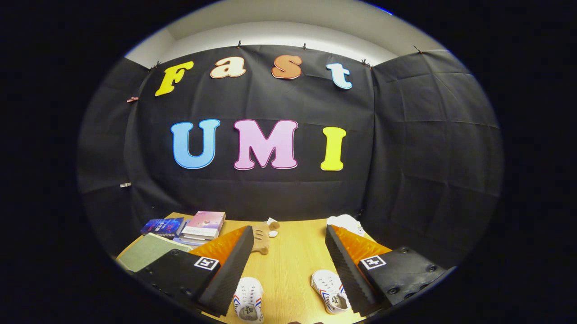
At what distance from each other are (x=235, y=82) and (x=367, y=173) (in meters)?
1.13

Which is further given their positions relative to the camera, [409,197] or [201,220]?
[409,197]

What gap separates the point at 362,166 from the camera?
963 mm

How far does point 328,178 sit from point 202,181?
2.554 ft

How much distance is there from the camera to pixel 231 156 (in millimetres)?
771

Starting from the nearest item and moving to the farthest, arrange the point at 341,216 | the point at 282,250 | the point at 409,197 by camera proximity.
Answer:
the point at 282,250 → the point at 341,216 → the point at 409,197

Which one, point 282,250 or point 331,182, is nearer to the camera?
point 282,250

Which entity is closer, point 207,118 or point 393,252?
point 393,252

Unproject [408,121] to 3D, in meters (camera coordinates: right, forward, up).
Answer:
(0.727, 0.673, 0.337)

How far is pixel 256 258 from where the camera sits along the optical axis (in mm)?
448

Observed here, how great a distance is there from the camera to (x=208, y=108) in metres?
0.70

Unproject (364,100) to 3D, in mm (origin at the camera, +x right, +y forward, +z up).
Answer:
(532, 894, 577)

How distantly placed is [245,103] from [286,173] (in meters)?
0.52

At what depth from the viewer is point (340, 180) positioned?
0.94 meters

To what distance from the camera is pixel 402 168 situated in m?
0.75

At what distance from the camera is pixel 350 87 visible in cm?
85.7

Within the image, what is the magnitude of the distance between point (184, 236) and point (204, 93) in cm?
88.8

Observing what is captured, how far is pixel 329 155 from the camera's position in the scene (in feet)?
2.93

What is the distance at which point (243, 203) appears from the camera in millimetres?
823

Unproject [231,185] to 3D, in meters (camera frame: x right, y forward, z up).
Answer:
(-0.356, 0.794, -0.114)

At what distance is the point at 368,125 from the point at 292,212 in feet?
2.86

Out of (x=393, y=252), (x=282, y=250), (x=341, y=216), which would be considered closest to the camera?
(x=393, y=252)

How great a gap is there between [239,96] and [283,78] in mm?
298
